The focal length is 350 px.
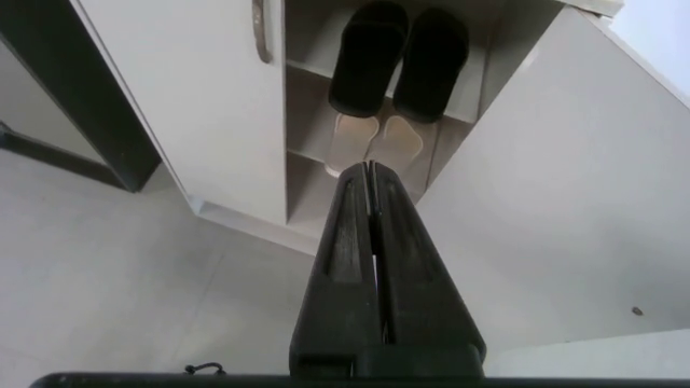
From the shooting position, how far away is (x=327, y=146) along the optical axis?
63.7 centimetres

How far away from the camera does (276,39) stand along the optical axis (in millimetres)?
436

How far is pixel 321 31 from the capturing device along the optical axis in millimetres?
509

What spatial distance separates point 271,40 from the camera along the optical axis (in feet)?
1.44

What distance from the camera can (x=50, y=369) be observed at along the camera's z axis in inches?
29.35

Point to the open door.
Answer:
[561,194]

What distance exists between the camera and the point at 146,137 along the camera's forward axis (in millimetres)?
926

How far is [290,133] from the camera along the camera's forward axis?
0.63m

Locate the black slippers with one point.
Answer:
(369, 63)

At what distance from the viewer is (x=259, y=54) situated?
45.0cm
